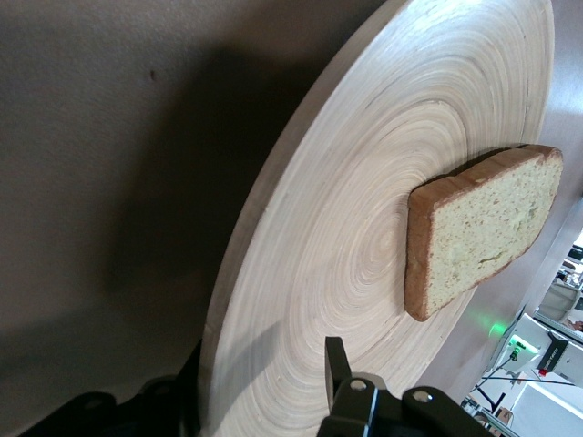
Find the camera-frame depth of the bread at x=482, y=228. 25.2 centimetres
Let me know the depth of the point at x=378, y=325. 25.7 centimetres
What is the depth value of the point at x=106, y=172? 10.6 centimetres
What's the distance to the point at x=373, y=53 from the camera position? 10.7 centimetres
